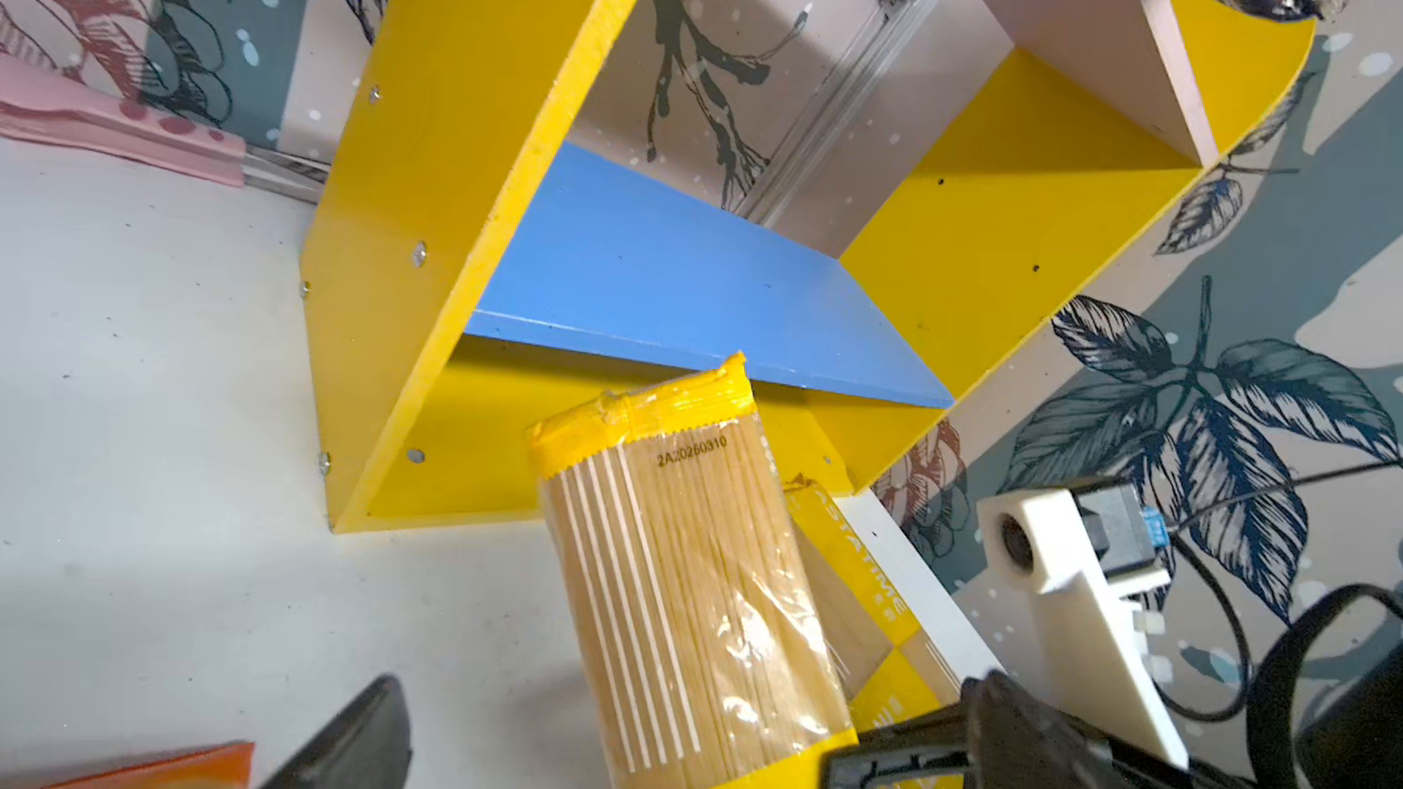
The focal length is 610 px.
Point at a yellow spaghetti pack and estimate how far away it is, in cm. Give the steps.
Pixel: (705, 659)
Edge pixels: (594, 693), (821, 630)
Span in the image = sqrt((821 - 594)^2 + (693 - 630)^2) = 236 px
Real span: about 7.9 cm
Depth = focal length * real span / span in the image = 610 * 7.9 / 236 = 20.4 cm
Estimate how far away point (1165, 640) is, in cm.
57.0
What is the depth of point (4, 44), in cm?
38.8
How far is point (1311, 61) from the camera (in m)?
0.513
